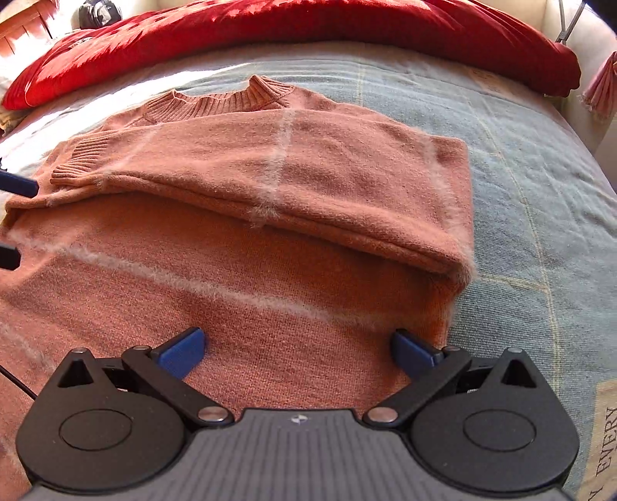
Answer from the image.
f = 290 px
Tell me the distance between the point at (96, 120) and the point at (248, 158). I need it in centimetres. A rough figure will do. Spell it out. Answer: thirty-nine centimetres
More than 36 centimetres between the camera and the point at (248, 158)? True or false? Answer: false
what is distance of the point at (286, 155) to the camera
I need it in centimetres. A rough figure will do. Spell it out. Answer: eighteen centimetres
